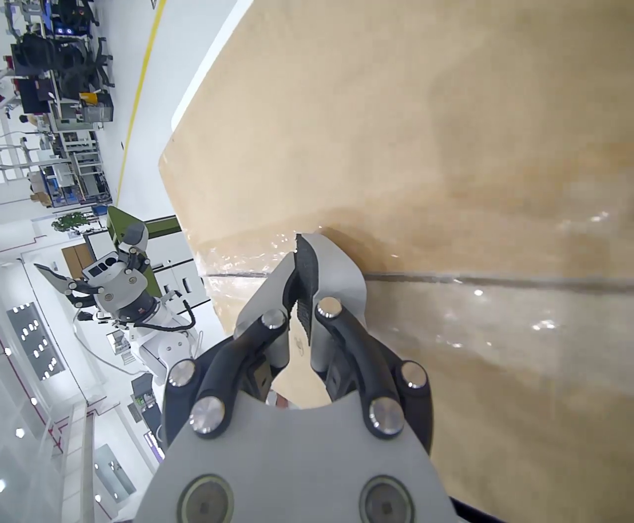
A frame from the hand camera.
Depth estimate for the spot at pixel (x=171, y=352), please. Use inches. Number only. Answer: 15.7
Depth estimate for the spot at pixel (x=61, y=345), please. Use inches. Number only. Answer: 178.6
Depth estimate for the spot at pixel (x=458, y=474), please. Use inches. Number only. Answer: 3.9
